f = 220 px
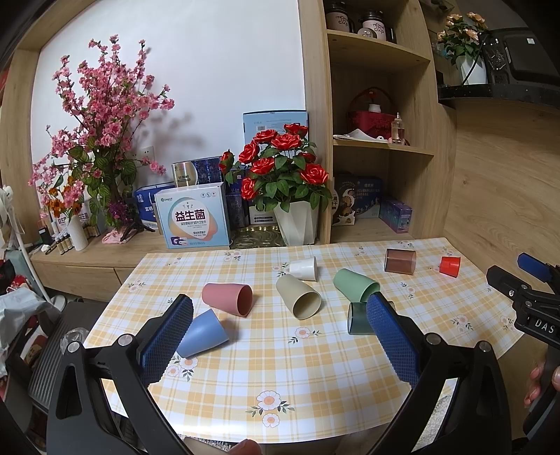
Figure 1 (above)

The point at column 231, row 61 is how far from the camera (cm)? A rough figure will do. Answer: Approx. 75 centimeters
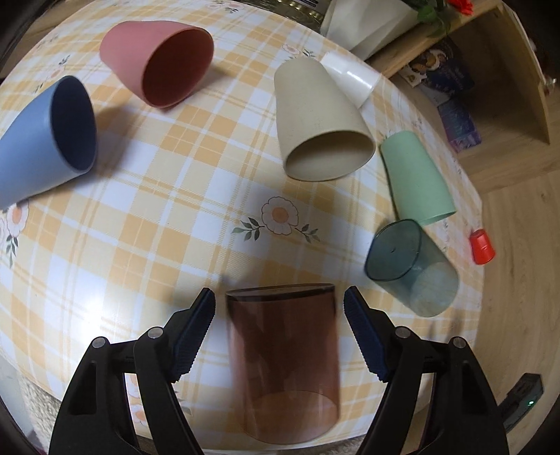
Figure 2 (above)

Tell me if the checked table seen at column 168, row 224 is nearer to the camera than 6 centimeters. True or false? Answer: False
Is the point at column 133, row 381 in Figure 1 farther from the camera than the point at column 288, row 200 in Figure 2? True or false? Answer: False
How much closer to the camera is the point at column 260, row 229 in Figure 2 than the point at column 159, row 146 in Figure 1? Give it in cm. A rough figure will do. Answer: 75 centimeters
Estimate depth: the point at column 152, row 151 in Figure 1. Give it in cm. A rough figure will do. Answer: Approx. 91 centimeters
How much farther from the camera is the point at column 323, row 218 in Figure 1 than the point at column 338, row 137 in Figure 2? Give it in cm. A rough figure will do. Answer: 55 centimeters
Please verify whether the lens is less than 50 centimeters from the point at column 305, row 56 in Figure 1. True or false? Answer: False
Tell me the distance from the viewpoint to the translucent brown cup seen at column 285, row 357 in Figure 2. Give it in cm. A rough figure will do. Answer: Approx. 9 centimeters
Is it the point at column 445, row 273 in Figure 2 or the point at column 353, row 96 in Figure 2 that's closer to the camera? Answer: The point at column 445, row 273 in Figure 2
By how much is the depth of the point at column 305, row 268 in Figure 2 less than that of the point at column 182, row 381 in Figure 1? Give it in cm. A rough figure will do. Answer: 13 centimeters
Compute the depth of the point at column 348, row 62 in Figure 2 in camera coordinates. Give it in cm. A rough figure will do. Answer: Approx. 17 centimeters
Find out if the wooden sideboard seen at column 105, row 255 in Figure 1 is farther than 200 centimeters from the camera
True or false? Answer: False
